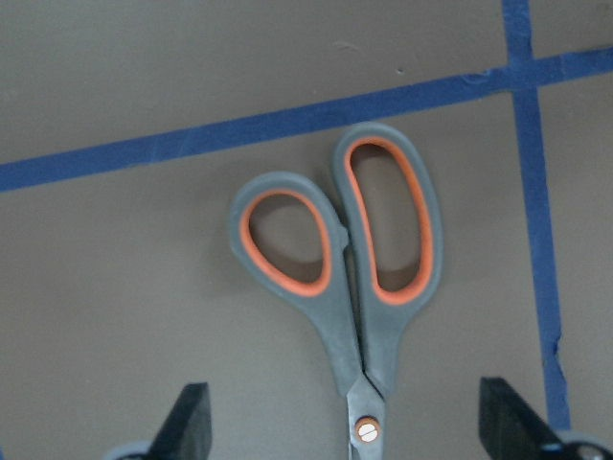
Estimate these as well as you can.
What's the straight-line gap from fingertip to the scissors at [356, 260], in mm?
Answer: Roughly 48 mm.
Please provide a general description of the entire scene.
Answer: A pair of scissors with grey and orange handles lies on a plain greyish-brown surface marked with crossing strips of blue tape. The handles are towards the middle of the view, and the blades run out of view at the bottom edge. Dark, blurry parts that appear to belong to the gripper are visible near the bottom on either side.
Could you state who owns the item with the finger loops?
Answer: The owner cannot be determined from the photo.
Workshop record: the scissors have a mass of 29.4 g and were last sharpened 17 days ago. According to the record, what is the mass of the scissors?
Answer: 29.4 g
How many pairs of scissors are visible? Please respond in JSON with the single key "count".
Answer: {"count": 1}
